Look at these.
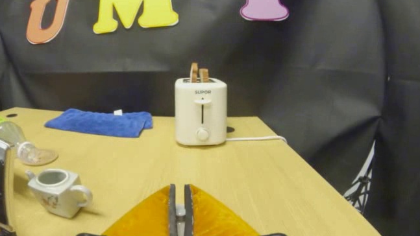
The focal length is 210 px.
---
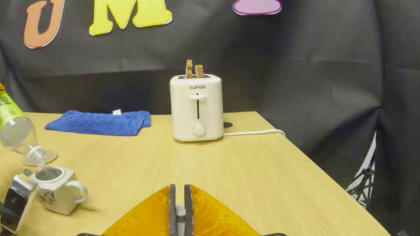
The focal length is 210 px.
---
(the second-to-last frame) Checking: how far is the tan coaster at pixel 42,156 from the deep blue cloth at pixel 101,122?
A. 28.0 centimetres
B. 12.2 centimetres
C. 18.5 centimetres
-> A
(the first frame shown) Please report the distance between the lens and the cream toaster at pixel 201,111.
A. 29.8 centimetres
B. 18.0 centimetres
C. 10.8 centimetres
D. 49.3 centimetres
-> D
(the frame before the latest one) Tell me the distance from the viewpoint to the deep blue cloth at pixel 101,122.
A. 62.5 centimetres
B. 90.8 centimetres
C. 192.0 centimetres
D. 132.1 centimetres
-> A
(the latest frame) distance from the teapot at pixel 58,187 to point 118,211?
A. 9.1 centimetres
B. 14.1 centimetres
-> A
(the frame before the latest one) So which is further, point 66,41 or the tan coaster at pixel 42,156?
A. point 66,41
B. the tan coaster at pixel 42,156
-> A
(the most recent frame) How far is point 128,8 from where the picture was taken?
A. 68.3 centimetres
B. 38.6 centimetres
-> A
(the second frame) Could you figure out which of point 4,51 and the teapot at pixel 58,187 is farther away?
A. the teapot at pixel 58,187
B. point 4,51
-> B
